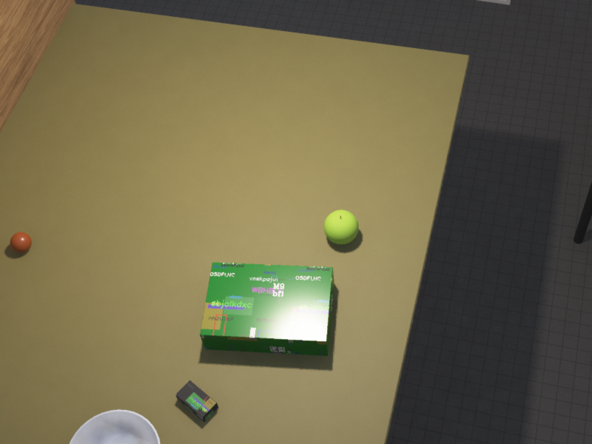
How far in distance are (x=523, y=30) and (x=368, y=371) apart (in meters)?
1.881

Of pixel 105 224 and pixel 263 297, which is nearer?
pixel 263 297

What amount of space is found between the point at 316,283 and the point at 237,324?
0.543ft

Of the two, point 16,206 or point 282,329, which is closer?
point 282,329

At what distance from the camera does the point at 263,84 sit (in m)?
2.064

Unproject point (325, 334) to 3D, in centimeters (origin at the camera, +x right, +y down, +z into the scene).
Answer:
(5.3, 20.4, 162.9)

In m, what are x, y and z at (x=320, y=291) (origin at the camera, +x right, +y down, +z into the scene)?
(0.046, 0.129, 1.680)

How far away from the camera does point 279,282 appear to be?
5.571ft

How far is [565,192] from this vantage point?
2748 millimetres

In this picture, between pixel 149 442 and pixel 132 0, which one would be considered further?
pixel 132 0

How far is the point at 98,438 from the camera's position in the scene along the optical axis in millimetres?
1602

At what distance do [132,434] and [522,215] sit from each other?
152.6 cm

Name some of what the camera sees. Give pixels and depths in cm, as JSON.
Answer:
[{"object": "box", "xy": [268, 308], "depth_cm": 166.8}]

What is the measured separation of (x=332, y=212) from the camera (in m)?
1.786

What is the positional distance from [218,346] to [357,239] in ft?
1.170

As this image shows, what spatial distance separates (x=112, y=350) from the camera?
1715 millimetres

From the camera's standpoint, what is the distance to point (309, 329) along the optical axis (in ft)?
5.372

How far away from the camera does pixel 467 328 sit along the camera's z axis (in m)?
2.519
